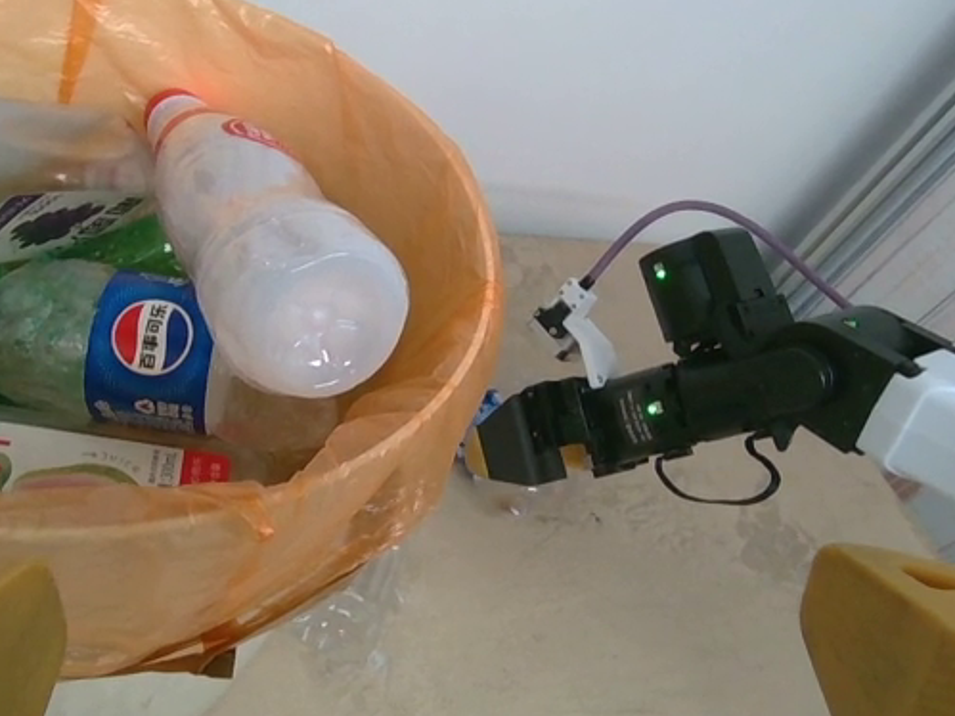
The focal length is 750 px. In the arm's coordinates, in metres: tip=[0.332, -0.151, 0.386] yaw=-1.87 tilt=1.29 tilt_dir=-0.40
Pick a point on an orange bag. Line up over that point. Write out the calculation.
Orange bag: pixel (391, 184)
Where the gripper would land: below the image
Error right in the image ~ 0.018 m
Error up in the image ~ 0.231 m
Image right, in the arm's axes = (cos(yaw), sin(yaw)) = (cos(-1.87), sin(-1.87)) = (-0.295, -0.956)
Image up, in the arm's axes = (-sin(yaw), cos(yaw)) = (0.956, -0.295)
Move = error right * image right + error up * image up = 0.018 * (-0.295, -0.956) + 0.231 * (0.956, -0.295) = (0.216, -0.085) m
Target = tip + move = (0.332, -0.151) + (0.216, -0.085) = (0.548, -0.236) m
Length of the move = sqrt(0.216**2 + (-0.085)**2) = 0.232 m
Lined up to begin with (within 0.02 m)? 0.232 >= 0.02, so no
